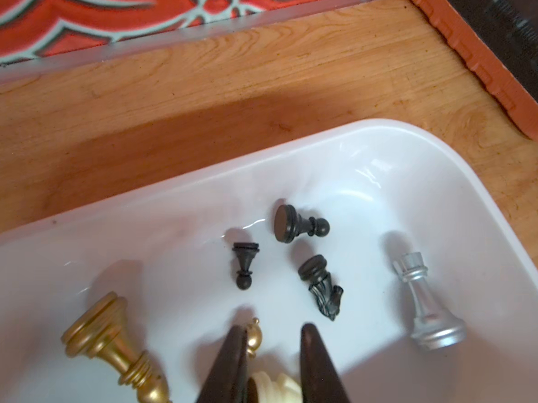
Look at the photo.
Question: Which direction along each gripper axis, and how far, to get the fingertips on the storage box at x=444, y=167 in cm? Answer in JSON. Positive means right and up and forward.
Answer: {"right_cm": 8.9, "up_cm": 1.6, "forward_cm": 7.9}

